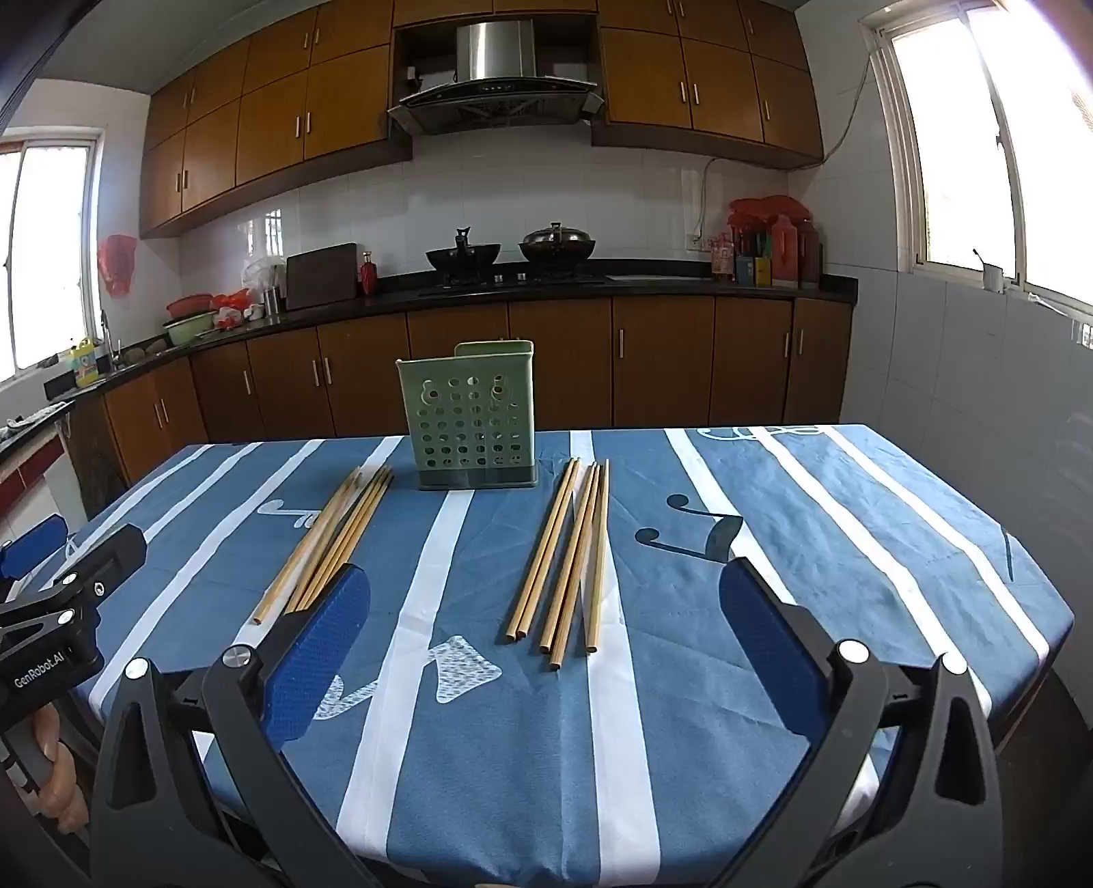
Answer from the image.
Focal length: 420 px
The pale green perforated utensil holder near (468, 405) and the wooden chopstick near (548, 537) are 6 inches apart.
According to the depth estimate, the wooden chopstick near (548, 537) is 14 inches from the camera.
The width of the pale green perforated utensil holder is 5 inches.
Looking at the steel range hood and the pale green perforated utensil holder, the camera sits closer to the pale green perforated utensil holder.
